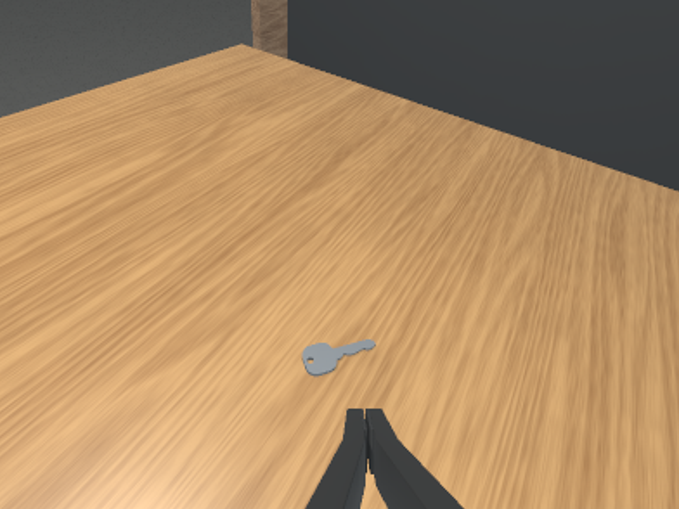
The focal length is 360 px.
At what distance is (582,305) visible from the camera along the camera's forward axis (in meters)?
0.264

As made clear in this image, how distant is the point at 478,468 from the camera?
0.180 metres

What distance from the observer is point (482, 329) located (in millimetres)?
239

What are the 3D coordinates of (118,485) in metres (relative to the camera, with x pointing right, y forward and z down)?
(-0.097, 0.157, 0.102)

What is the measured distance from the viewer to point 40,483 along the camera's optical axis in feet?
0.505

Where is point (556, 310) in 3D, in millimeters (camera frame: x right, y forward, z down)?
(153, 258, 40)

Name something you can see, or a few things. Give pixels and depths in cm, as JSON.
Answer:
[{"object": "key", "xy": [329, 355], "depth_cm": 21.0}]

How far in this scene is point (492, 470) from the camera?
180 millimetres

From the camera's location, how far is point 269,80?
0.485m

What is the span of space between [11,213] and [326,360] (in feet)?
0.844

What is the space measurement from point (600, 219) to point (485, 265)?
0.150 meters

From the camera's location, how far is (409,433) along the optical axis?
187 millimetres

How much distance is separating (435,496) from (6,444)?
19.6 cm

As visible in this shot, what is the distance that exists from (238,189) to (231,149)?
0.217ft

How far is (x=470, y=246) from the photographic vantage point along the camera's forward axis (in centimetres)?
29.5
